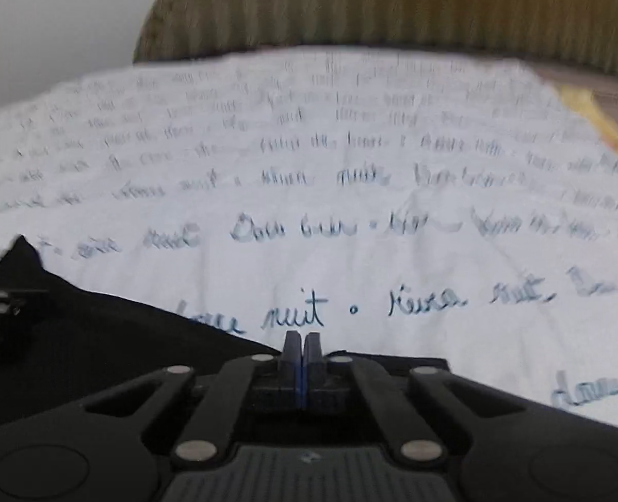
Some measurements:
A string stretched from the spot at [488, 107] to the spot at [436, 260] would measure 13.2 in.
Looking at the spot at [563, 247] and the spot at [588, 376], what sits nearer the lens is the spot at [588, 376].
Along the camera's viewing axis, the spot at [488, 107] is 17.2 in out.
